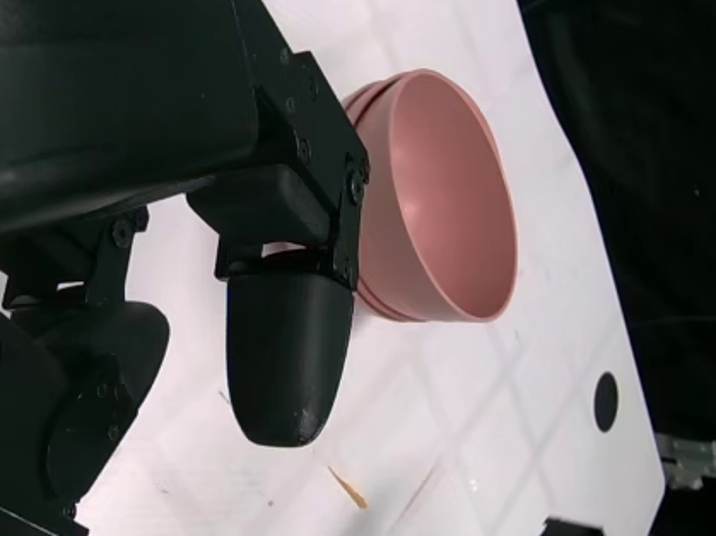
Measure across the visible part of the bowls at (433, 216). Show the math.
Real size ≈ 12.0 cm
Endpoints: (423, 70), (441, 320)
Apparent size = sqrt((441 - 423)^2 + (320 - 70)^2) = 251 px
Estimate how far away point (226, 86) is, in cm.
8.5
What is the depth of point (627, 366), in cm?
70.0
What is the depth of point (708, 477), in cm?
107.3
